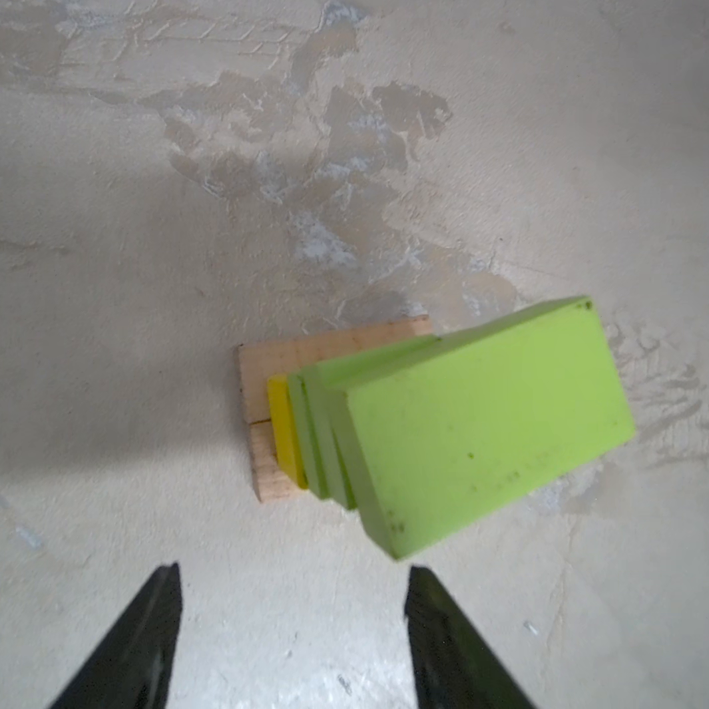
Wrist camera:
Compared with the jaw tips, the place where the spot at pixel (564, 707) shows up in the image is lower.
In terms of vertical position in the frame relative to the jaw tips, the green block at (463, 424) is further up.
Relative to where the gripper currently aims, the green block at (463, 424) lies 3.4cm to the right and 2.8cm up.
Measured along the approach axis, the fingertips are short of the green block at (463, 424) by 0.5cm.
